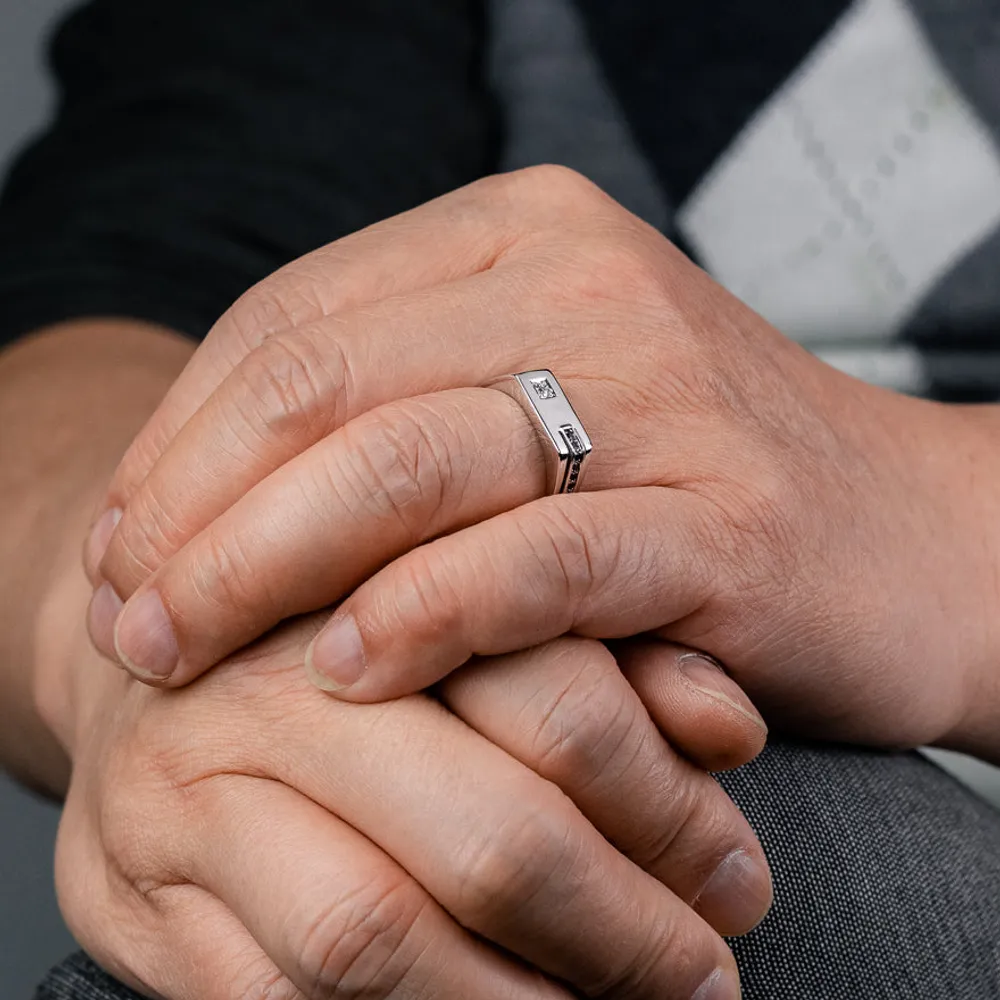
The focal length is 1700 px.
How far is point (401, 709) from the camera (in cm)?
27.9
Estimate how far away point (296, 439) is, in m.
0.295
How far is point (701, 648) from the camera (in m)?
0.302
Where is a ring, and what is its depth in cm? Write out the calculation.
Position in the image: (551, 425)
Endpoints: (524, 372), (579, 488)
Size in the image = √((579 - 524)² + (488 - 372)²) = 128 px
True size ≈ 2.2 cm
Depth = focal length × true size / size in the image = 1700 × 2.2 / 128 = 29.2 cm
